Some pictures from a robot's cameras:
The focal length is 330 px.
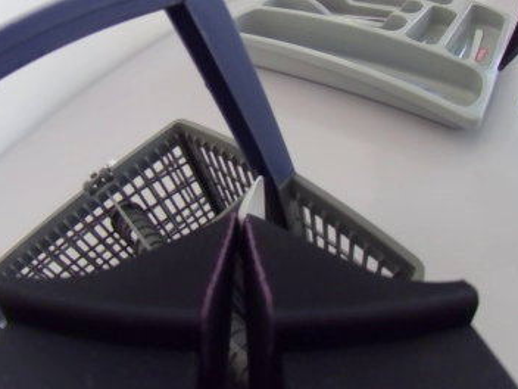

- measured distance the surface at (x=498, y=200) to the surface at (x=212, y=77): 25 cm
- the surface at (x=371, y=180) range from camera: 27 cm
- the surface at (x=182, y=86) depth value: 45 cm
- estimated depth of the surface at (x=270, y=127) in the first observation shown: 11 cm
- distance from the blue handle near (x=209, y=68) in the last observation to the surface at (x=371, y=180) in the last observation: 21 cm
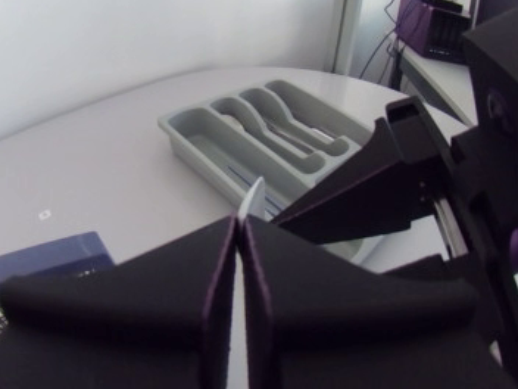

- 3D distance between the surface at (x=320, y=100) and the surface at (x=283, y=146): 14 cm
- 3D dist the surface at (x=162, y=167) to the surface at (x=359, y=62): 116 cm
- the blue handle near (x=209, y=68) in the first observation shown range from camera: 9 cm
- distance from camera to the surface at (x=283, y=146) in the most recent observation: 53 cm
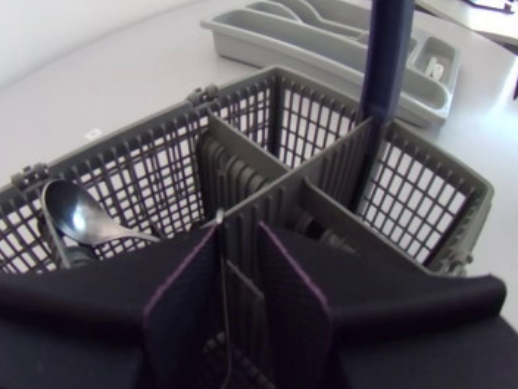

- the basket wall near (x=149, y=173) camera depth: 17 cm
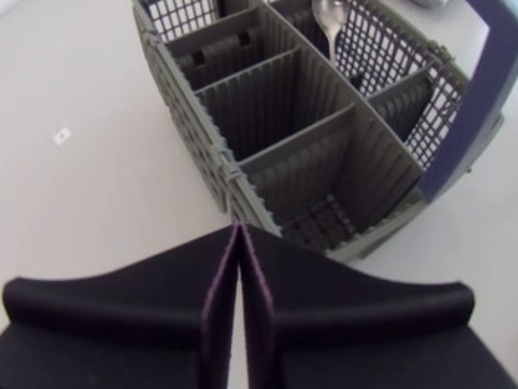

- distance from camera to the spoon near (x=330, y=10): 22 cm
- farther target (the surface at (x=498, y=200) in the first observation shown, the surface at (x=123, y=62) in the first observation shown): The surface at (x=123, y=62) in the first observation shown
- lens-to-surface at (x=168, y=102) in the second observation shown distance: 65 cm
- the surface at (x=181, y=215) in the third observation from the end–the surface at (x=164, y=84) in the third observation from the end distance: 40 cm
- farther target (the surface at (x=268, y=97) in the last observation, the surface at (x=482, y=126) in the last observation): The surface at (x=268, y=97) in the last observation
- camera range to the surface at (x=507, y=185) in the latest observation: 26 cm
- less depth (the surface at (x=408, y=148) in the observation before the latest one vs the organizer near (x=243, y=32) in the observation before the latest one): The surface at (x=408, y=148) in the observation before the latest one
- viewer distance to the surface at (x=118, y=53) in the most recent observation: 34 cm
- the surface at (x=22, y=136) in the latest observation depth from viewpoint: 29 cm
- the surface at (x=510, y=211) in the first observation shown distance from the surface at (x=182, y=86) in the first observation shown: 43 cm
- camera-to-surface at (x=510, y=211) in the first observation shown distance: 21 cm
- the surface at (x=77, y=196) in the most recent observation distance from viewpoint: 27 cm
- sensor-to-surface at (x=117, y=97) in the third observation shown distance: 38 cm
